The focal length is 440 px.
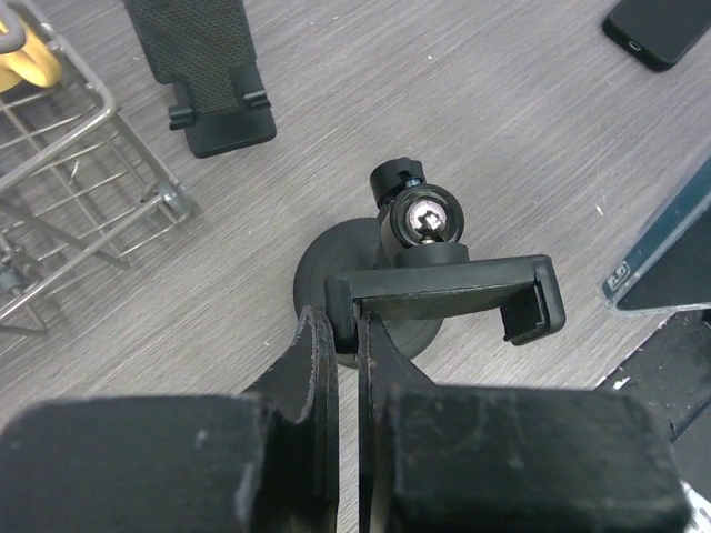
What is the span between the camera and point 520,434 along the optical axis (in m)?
0.032

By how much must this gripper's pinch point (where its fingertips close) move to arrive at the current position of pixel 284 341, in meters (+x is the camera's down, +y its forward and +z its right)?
(0.034, 0.164, -0.048)

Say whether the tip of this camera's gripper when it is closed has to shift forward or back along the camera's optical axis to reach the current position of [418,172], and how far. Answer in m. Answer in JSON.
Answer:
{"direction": "forward", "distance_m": 0.022}

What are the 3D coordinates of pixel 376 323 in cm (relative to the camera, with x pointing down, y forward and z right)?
(1.6, 12.8, 0.6)

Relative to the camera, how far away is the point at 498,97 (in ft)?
1.224

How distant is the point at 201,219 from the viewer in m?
0.332

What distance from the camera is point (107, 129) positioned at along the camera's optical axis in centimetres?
34.5

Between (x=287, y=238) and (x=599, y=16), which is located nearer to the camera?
(x=287, y=238)

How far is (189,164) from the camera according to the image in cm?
34.2

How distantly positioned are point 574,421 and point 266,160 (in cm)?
34.1

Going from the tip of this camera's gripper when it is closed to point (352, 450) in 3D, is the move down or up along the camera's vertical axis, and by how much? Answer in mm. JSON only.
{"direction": "down", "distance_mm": 106}

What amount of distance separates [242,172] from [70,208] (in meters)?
0.132

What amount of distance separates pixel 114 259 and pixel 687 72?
1.614 feet

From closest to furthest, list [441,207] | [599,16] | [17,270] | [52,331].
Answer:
1. [441,207]
2. [17,270]
3. [52,331]
4. [599,16]

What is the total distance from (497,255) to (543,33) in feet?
0.720

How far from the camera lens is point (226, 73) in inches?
11.50

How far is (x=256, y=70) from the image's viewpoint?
36.4cm

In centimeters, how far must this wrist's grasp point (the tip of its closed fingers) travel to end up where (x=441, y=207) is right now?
5.2

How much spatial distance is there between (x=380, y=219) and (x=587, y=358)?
24.1cm

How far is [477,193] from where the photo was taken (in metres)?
0.350

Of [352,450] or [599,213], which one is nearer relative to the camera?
[352,450]

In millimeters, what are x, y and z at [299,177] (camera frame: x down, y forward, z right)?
(-73, 345, -45)

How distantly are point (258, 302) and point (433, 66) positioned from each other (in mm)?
251

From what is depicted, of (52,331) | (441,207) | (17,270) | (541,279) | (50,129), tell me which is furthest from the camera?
(50,129)

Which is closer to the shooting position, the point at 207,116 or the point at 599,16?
the point at 207,116

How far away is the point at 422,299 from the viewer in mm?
134

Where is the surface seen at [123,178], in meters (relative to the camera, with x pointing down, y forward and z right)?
(-0.071, 0.337, -0.181)
